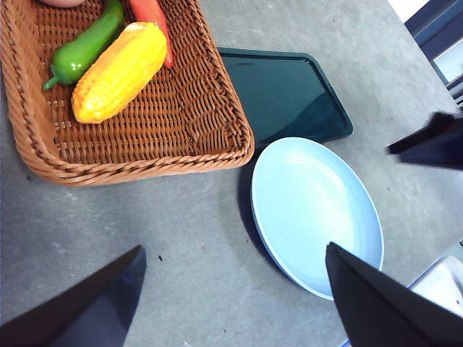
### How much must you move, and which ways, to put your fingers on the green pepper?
14.1 centimetres left, 7.2 centimetres up, 21.6 centimetres forward

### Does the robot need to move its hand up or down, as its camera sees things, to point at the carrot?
up

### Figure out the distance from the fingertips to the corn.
23.3 centimetres

